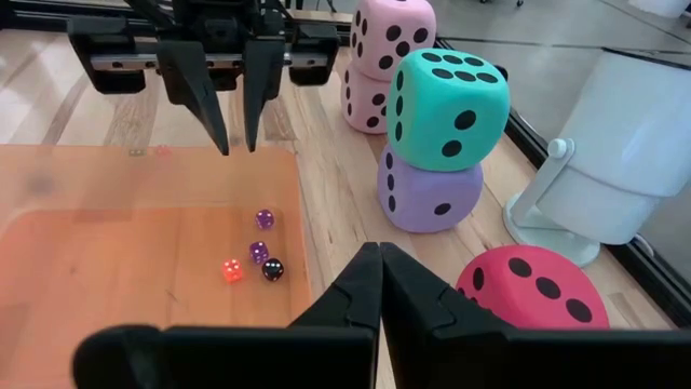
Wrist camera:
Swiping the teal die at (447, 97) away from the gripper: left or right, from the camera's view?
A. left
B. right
B. right

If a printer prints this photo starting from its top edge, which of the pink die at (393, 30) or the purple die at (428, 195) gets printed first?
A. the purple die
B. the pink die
B. the pink die

